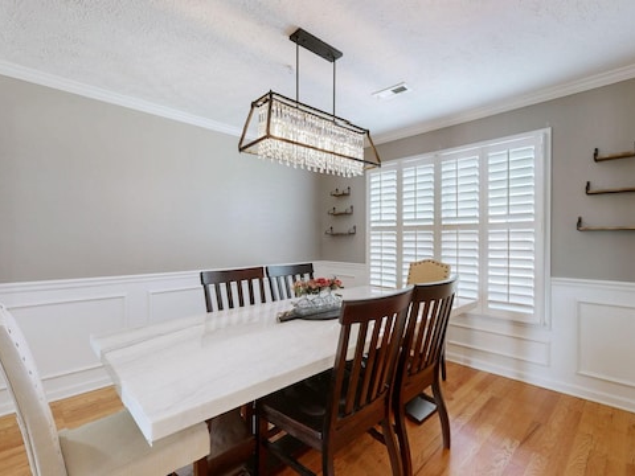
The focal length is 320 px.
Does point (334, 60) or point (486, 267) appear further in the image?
point (486, 267)

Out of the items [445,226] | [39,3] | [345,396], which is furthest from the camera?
[445,226]

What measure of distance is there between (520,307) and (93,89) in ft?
13.3

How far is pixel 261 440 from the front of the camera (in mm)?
1635

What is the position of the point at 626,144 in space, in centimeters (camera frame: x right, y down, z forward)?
(227, -68, 220)

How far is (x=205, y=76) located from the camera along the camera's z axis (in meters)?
2.50

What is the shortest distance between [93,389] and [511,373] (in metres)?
3.63

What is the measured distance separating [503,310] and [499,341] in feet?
1.08

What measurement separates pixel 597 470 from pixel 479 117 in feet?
9.05

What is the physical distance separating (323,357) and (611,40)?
258cm

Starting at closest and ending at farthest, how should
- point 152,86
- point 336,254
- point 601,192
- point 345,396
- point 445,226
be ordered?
point 345,396 → point 601,192 → point 152,86 → point 445,226 → point 336,254

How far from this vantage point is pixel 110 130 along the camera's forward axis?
9.37ft

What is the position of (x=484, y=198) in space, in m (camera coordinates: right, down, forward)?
(1.57, -0.36, 2.88)

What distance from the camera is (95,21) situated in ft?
6.25

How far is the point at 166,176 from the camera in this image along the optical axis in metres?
3.15

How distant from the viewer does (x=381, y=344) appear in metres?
1.38

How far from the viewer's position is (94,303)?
2780mm

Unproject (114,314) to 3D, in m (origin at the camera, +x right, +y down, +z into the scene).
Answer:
(-1.76, 0.67, 2.87)

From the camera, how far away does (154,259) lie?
10.2 feet

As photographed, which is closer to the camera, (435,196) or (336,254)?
(435,196)

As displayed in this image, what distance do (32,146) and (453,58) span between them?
317 centimetres

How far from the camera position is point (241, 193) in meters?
3.71
